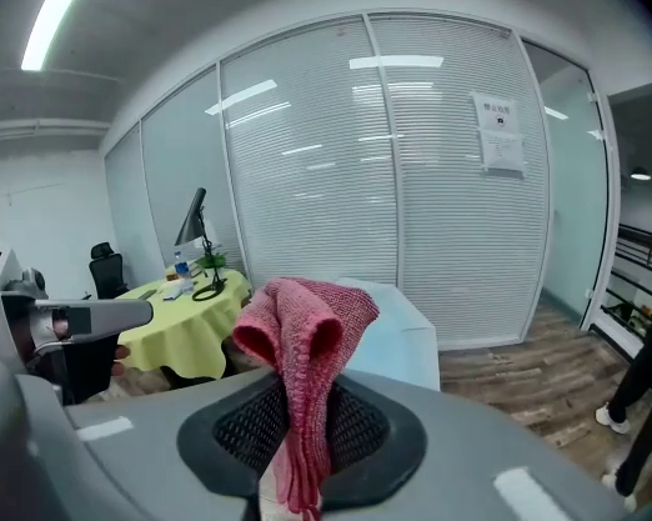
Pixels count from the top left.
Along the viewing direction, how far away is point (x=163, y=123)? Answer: Approximately 1.191 metres
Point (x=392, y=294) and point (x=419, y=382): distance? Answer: Approximately 0.471 metres
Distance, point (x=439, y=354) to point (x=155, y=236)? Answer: Approximately 2.891 metres
